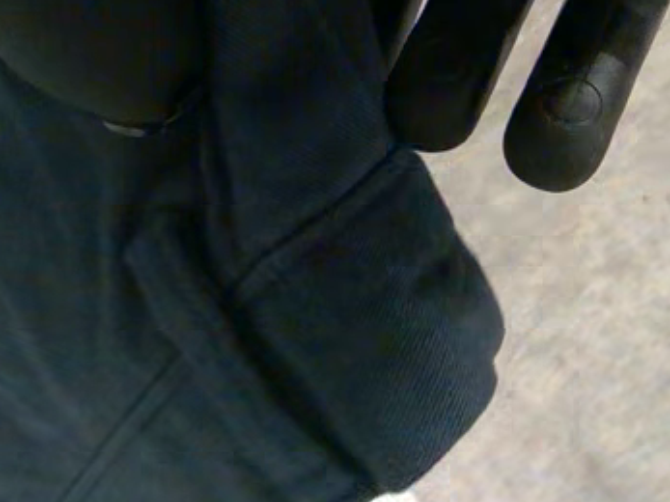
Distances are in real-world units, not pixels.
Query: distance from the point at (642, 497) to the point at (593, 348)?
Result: That's roughly 124 mm.
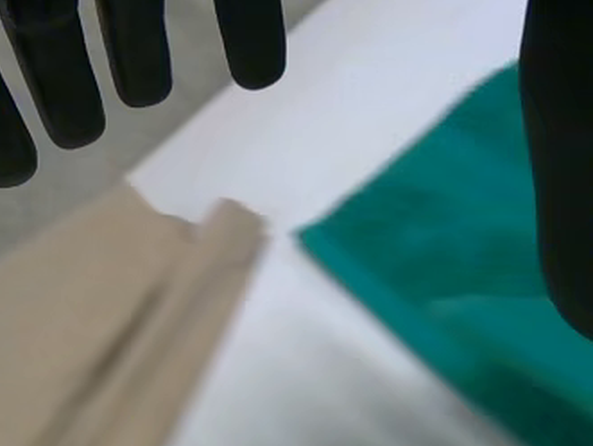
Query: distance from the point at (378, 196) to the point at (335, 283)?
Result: That's roughly 60 mm.
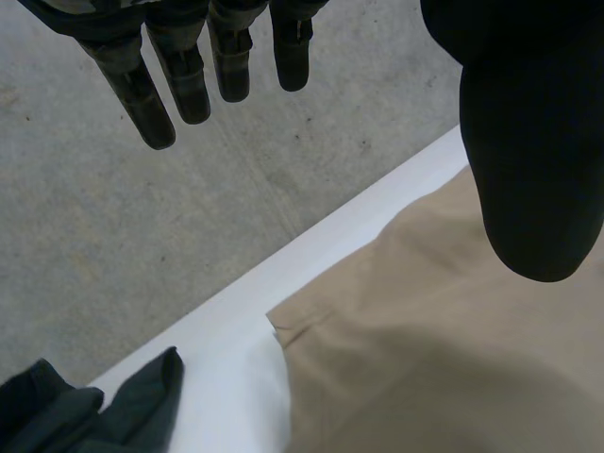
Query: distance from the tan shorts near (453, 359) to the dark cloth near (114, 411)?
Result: That's roughly 295 mm.
